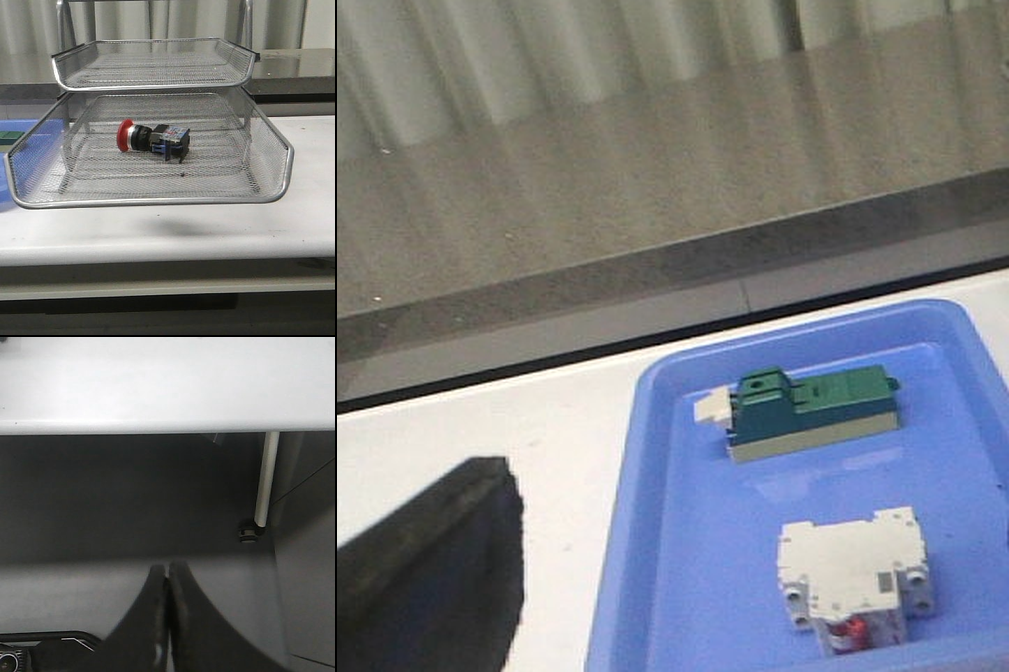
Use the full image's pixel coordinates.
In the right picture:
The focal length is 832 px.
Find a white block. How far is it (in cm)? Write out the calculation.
Position in the image: (857, 575)
Edges: (784, 593), (929, 571)
Size in pixels = √((929 − 784)² + (593 − 571)²) = 147 px
Actual size ≈ 7.4 cm
Depth = focal length × actual size / size in pixels = 832 × 7.4 / 147 = 41.9 cm
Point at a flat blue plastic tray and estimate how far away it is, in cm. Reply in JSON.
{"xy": [665, 623], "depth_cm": 47.0}
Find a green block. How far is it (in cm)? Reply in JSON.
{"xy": [807, 411], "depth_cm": 56.5}
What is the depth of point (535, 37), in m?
1.21
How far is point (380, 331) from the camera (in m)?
0.75
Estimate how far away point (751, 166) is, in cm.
84.4
